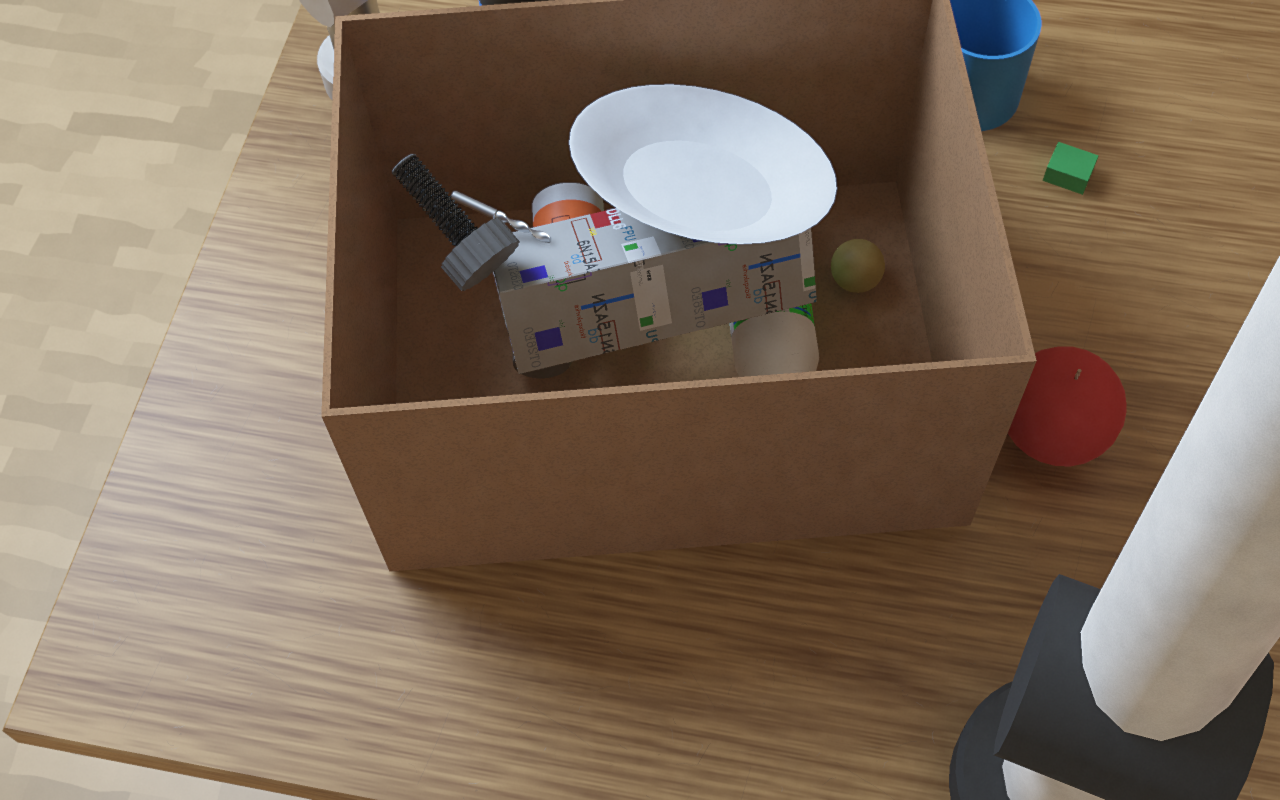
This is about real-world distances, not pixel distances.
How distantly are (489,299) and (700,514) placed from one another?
260 millimetres

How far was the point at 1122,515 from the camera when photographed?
3.363 feet

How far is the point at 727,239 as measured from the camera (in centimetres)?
89.6

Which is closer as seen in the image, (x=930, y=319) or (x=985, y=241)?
(x=985, y=241)

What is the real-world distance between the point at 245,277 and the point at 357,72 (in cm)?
21.1

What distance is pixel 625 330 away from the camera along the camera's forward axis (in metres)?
0.971

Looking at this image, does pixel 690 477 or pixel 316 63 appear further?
pixel 316 63

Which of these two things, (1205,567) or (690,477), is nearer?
(1205,567)

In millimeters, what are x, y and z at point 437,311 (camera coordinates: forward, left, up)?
(1118, 152, 66)

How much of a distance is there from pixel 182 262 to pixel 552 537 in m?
1.155

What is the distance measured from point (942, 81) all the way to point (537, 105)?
11.12 inches

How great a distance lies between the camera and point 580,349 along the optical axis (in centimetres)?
97.3

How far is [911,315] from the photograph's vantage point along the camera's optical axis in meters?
1.106

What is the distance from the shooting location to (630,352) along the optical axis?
1.096 metres

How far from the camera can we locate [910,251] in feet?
3.715

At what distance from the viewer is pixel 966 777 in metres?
0.904

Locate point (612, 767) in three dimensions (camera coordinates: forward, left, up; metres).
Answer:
(0.948, 0.018, -0.234)
